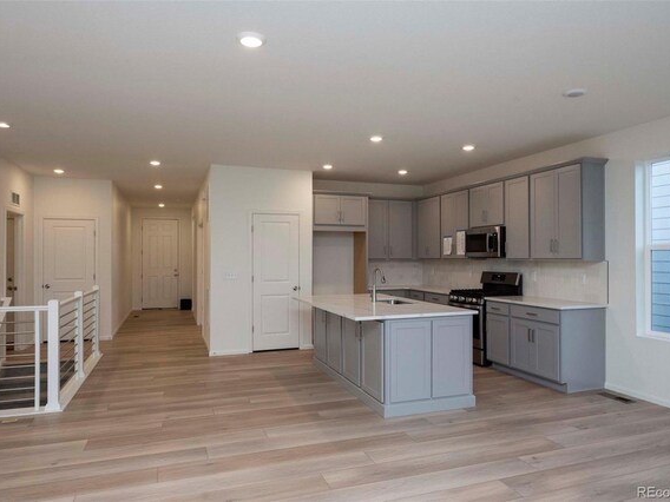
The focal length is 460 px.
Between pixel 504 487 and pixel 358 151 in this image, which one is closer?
pixel 504 487

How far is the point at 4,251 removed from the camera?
19.5 feet

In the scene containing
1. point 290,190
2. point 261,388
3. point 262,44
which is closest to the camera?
point 262,44

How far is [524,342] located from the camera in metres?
4.98

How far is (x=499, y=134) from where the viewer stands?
474cm

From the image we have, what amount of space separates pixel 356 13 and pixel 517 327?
3.95 m

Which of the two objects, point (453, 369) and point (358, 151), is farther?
point (358, 151)

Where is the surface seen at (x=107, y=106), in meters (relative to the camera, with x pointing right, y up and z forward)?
(-1.89, 1.20, 3.80)

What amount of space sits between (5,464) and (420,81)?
3.84 m

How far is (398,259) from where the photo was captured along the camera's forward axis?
7751mm

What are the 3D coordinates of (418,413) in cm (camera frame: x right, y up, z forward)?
(72, -141, 396)

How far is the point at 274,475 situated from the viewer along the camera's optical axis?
284cm

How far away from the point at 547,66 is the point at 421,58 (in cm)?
87

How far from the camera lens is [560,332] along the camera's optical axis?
4.51 metres

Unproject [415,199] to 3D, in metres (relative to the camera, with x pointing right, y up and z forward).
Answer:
(1.36, 0.87, 7.69)

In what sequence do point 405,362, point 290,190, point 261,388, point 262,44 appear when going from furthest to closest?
point 290,190, point 261,388, point 405,362, point 262,44

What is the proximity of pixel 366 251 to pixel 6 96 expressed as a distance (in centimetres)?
483

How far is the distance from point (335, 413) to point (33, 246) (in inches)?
230

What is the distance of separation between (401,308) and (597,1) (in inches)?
111

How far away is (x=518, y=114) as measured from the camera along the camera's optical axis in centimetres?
407

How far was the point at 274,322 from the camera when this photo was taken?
656 centimetres

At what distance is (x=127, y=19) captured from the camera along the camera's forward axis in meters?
2.40

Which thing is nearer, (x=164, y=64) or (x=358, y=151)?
(x=164, y=64)
